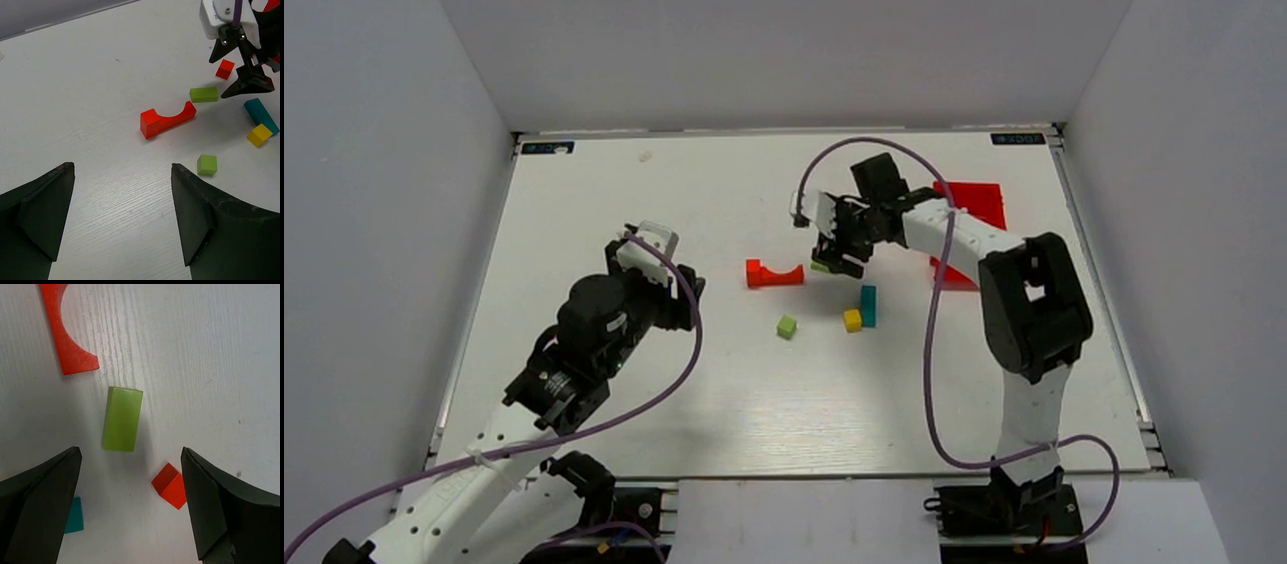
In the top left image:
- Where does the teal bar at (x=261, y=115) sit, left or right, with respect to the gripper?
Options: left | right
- right
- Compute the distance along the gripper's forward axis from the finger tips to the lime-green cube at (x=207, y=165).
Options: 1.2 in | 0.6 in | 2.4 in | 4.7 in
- 4.7 in
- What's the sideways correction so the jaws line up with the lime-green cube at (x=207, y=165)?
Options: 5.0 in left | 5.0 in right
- 5.0 in right
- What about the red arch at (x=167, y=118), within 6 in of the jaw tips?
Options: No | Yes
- No
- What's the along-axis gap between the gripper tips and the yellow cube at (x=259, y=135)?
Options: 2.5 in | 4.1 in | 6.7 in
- 6.7 in
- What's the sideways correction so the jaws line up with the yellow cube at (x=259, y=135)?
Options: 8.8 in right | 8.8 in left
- 8.8 in right
